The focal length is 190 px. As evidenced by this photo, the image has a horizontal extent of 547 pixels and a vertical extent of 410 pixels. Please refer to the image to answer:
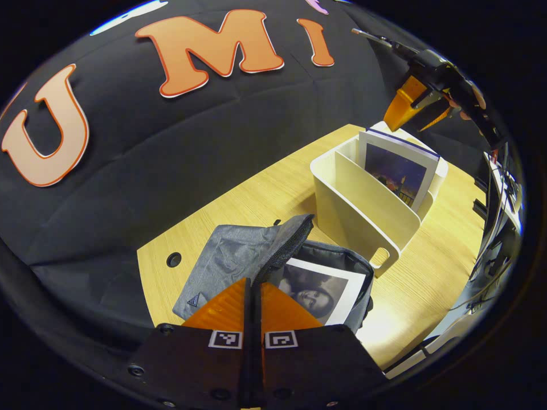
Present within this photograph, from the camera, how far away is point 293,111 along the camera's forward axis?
0.577 metres

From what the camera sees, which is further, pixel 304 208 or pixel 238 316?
pixel 304 208

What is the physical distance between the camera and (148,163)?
1.197 feet

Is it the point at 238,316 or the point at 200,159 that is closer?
the point at 238,316

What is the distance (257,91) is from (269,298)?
1.819 feet

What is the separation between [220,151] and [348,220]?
402 mm

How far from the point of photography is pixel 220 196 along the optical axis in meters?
0.614

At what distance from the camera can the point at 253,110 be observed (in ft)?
1.548

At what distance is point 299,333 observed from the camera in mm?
63

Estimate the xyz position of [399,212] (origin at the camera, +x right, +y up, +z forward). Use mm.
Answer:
(259, -14, 308)

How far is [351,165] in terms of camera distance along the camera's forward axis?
1.198 ft

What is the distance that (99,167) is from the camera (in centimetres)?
27.0

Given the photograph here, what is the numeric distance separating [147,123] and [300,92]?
51.2 cm

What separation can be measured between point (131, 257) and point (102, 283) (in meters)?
0.223

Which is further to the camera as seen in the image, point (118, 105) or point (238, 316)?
point (118, 105)

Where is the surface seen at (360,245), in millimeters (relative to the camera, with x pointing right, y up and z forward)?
(175, -89, 324)

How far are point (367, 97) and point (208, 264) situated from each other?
1.225m

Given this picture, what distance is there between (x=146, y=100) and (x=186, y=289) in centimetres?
50.6

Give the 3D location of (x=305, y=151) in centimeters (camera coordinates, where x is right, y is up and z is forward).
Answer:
(13.9, 25.0, 72.1)

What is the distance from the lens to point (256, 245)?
1.357ft

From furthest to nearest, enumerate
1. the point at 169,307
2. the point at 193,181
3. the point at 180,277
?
the point at 193,181 → the point at 180,277 → the point at 169,307

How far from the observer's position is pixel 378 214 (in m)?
0.372

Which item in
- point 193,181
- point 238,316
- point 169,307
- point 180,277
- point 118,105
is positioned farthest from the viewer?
point 193,181
